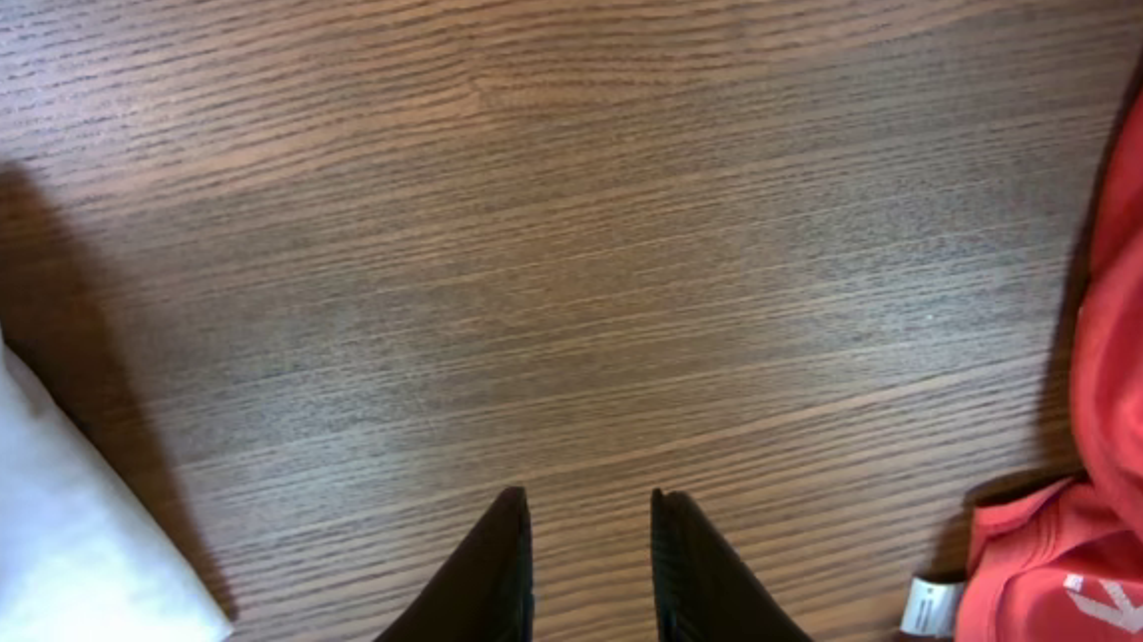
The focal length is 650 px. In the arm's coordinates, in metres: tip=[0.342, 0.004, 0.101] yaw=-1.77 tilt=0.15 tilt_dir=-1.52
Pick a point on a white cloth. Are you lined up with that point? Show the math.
White cloth: pixel (82, 573)
Going straight down, the gripper lands at: (554, 257)
Error right in the image ≈ -0.160 m
Error up in the image ≈ -0.103 m
Image right, in the arm's axes = (cos(yaw), sin(yaw)) = (cos(-1.77), sin(-1.77)) = (-0.198, -0.980)
Image up, in the arm's axes = (-sin(yaw), cos(yaw)) = (0.980, -0.198)
Move = error right × image right + error up × image up = -0.160 × (-0.198, -0.980) + (-0.103) × (0.980, -0.198) = (-0.069, 0.177) m
Target = tip + move = (0.342, 0.004) + (-0.069, 0.177) = (0.273, 0.181) m
Length of the move = √((-0.069)² + 0.177²) = 0.190 m
Lined up (within 0.02 m)? 0.190 ≥ 0.02, so no
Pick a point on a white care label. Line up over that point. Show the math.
White care label: pixel (928, 609)
Going straight down, the gripper lands at: (554, 257)
Error right in the image ≈ 0.156 m
Error up in the image ≈ -0.168 m
Image right, in the arm's axes = (cos(yaw), sin(yaw)) = (cos(-1.77), sin(-1.77)) = (-0.198, -0.980)
Image up, in the arm's axes = (-sin(yaw), cos(yaw)) = (0.980, -0.198)
Move = error right × image right + error up × image up = 0.156 × (-0.198, -0.980) + (-0.168) × (0.980, -0.198) = (-0.196, -0.120) m
Target = tip + move = (0.342, 0.004) + (-0.196, -0.120) = (0.146, -0.116) m
Length of the move = √((-0.196)² + (-0.120)²) = 0.230 m
Lined up before moving (within 0.02 m)? 0.230 ≥ 0.02, so no
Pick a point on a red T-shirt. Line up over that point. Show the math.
Red T-shirt: pixel (1112, 559)
Going straight down, the gripper lands at: (554, 257)
Error right in the image ≈ 0.209 m
Error up in the image ≈ -0.124 m
Image right, in the arm's axes = (cos(yaw), sin(yaw)) = (cos(-1.77), sin(-1.77)) = (-0.198, -0.980)
Image up, in the arm's axes = (-sin(yaw), cos(yaw)) = (0.980, -0.198)
Move = error right × image right + error up × image up = 0.209 × (-0.198, -0.980) + (-0.124) × (0.980, -0.198) = (-0.163, -0.180) m
Target = tip + move = (0.342, 0.004) + (-0.163, -0.180) = (0.179, -0.176) m
Length of the move = √((-0.163)² + (-0.180)²) = 0.243 m
Lined up before moving (within 0.02 m)? 0.243 ≥ 0.02, so no
